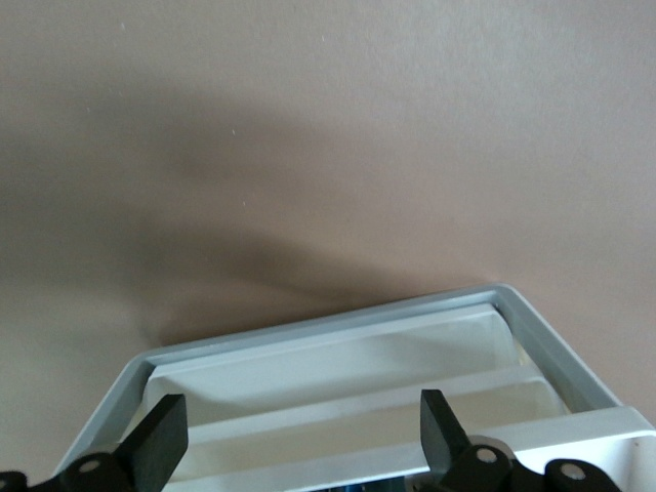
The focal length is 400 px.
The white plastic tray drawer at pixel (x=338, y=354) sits 0.275m from the camera.
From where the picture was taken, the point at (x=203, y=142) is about 0.241m away.
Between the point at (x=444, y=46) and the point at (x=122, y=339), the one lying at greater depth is the point at (x=122, y=339).
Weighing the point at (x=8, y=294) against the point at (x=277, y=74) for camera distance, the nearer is the point at (x=277, y=74).
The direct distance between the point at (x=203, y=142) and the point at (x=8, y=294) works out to 0.189m.
